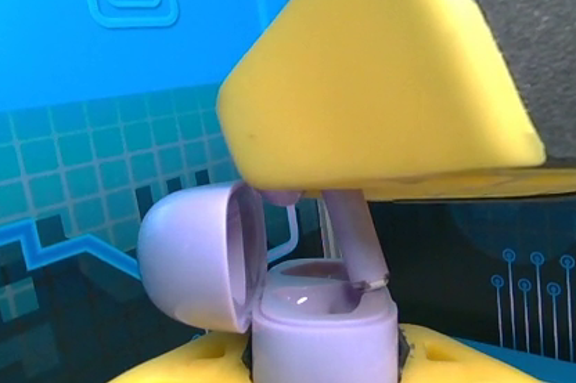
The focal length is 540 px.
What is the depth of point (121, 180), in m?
0.604
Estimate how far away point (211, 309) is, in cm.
7.0
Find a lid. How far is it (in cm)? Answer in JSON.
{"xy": [201, 237], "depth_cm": 7.0}
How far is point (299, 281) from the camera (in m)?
0.080
